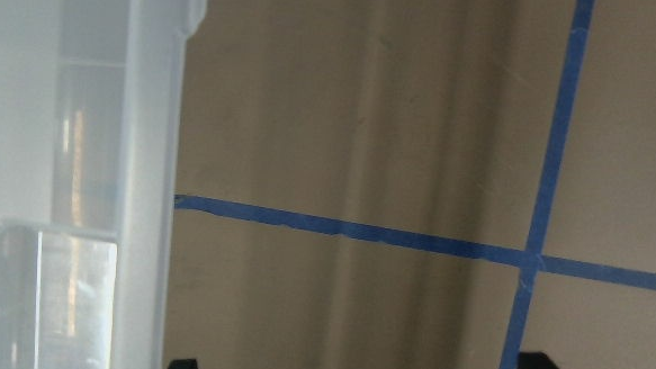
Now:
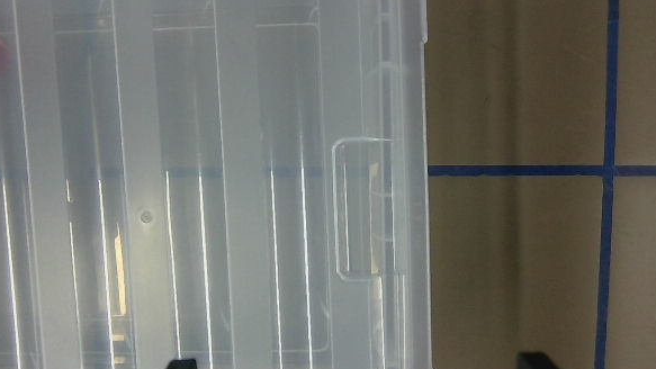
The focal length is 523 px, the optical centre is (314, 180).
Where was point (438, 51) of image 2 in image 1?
[296, 34]
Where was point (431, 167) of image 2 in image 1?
[265, 210]
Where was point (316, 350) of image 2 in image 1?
out of view
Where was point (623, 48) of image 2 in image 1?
[588, 77]
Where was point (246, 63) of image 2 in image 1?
out of view
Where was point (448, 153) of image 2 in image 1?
[291, 194]
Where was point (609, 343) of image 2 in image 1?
out of view
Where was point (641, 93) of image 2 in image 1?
[603, 152]
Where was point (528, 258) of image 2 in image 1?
[388, 366]
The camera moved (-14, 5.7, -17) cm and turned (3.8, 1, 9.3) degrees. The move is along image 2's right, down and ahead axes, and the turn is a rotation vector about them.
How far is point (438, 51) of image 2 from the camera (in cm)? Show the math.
Match in image 1: (296, 34)
Lens distortion: small
Without the rotation = (296, 34) rotated by (-3.8, -1, -9.3) degrees = (267, 76)
Parallax in x = 267 - 438 = -171 px
Pixels from centre = 267 - 314 = -47 px
Depth = (focal length * move right - pixels from centre * move ahead) / parallax = (523 * (-14) - (-47) * (-17)) / (-171) = (-7322 - 799) / (-171) = -8121 / (-171) = 47.5 cm
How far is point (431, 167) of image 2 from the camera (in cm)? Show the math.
Match in image 1: (265, 210)
Lens distortion: small
Without the rotation = (265, 210) rotated by (-3.8, -1, -9.3) degrees = (264, 253)
Parallax in x = 264 - 431 = -167 px
Pixels from centre = 264 - 314 = -50 px
Depth = (focal length * move right - pixels from centre * move ahead) / parallax = (523 * (-14) - (-50) * (-17)) / (-167) = (-7322 - 850) / (-167) = -8172 / (-167) = 48.9 cm
